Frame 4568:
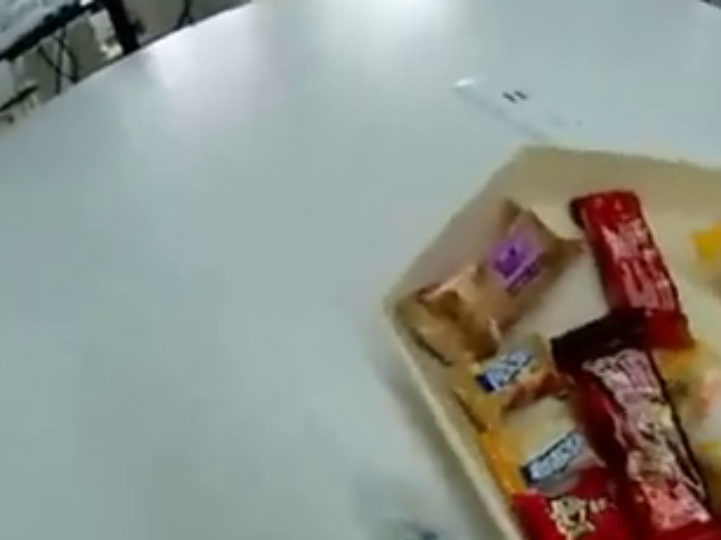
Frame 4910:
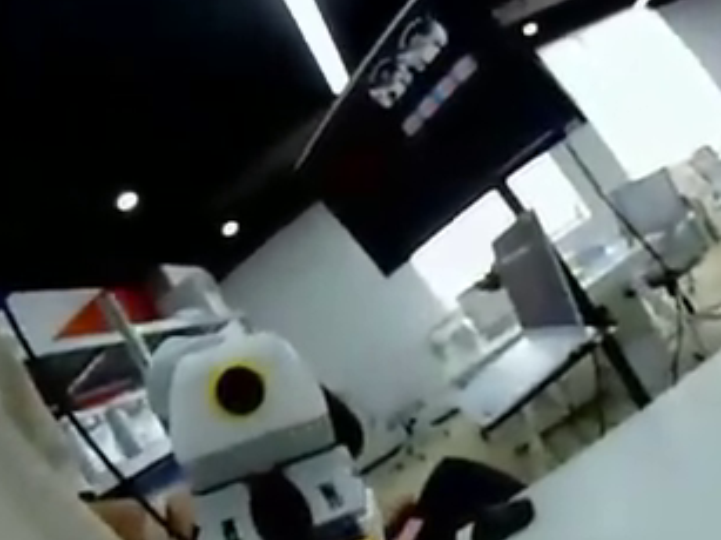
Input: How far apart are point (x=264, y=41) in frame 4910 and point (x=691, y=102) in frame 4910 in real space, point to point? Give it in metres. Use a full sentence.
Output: The 3D distance between point (x=264, y=41) in frame 4910 and point (x=691, y=102) in frame 4910 comes to 4.198 m.
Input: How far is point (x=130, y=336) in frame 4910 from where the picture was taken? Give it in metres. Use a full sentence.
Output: Point (x=130, y=336) in frame 4910 has a depth from the camera of 2.067 m.
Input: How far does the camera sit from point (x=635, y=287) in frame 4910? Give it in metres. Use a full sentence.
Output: Point (x=635, y=287) in frame 4910 is at a depth of 2.006 m.
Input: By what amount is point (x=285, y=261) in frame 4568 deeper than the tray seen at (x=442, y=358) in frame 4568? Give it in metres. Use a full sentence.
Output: From the viewpoint, point (x=285, y=261) in frame 4568 is farther than the tray seen at (x=442, y=358) in frame 4568 by approximately 0.076 m.
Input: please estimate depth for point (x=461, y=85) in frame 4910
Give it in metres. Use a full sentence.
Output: Seen from the camera, point (x=461, y=85) in frame 4910 lies at a depth of 0.794 m.
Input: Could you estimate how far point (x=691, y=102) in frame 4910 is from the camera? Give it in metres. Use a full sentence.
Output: Point (x=691, y=102) in frame 4910 appears at a camera distance of 4.225 m.
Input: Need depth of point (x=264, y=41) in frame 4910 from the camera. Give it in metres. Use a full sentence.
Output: The distance from the camera to point (x=264, y=41) in frame 4910 is 2.954 m.
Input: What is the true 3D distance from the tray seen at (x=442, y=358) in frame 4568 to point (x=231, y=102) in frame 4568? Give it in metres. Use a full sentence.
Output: The straight-line distance between the tray seen at (x=442, y=358) in frame 4568 and point (x=231, y=102) in frame 4568 is 0.309 m.
